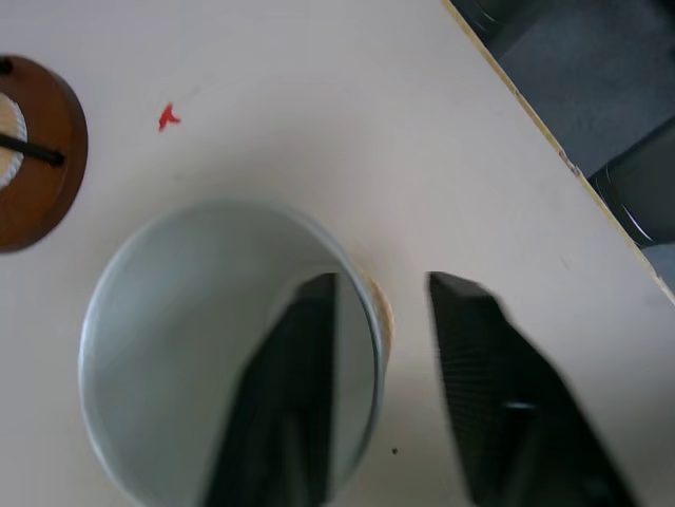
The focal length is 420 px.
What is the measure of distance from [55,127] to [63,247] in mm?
63

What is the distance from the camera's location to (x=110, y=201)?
22.1 cm

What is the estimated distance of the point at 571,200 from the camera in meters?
0.175

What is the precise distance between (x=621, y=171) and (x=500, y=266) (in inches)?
11.78

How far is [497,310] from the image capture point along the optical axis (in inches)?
3.09

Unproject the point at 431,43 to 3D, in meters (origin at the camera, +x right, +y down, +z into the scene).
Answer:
(0.045, -0.099, 0.195)

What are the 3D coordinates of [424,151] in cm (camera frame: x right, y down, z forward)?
(3.9, -4.5, 18.5)

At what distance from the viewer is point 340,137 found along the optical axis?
0.194 metres

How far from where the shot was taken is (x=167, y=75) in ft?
0.726

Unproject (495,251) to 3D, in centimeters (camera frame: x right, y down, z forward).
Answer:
(6.7, -0.1, 17.7)

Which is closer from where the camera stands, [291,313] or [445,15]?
[291,313]

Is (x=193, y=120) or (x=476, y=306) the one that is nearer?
(x=476, y=306)

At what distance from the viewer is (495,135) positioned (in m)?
0.183

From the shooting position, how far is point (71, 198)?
0.217 m

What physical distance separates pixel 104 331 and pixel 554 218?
0.169 meters

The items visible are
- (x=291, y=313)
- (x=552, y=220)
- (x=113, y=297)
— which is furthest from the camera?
(x=552, y=220)

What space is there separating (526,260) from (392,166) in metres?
0.070

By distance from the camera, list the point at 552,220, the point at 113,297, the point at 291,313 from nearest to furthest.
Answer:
the point at 291,313 → the point at 113,297 → the point at 552,220

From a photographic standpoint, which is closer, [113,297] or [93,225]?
[113,297]

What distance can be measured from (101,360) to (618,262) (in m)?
0.188

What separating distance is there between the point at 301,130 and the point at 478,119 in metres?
0.081

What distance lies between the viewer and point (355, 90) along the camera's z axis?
19.5cm

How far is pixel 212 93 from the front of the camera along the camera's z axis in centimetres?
21.3
